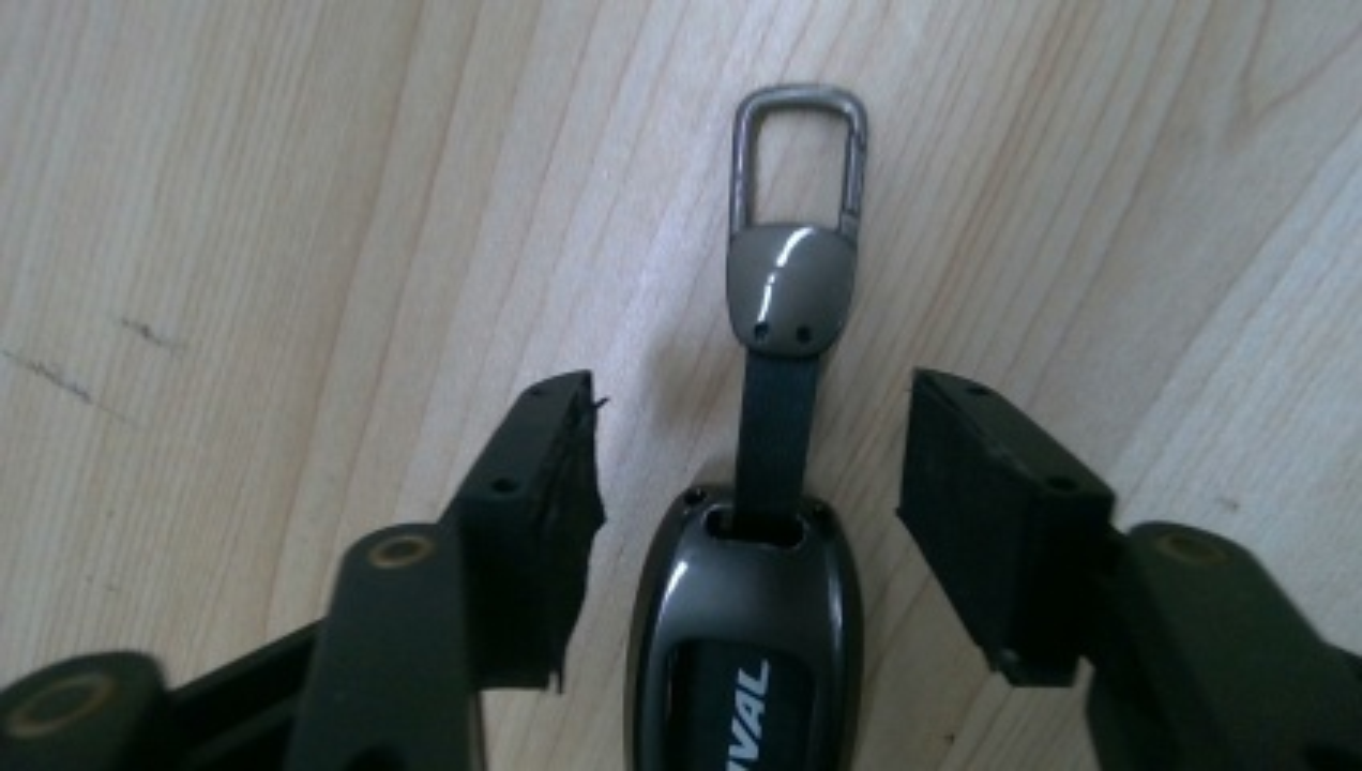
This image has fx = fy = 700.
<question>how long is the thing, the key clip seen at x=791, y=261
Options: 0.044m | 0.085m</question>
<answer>0.044m</answer>
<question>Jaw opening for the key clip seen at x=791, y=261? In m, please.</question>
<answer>0.021m</answer>
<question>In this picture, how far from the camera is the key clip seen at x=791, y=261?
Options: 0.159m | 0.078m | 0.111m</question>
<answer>0.111m</answer>
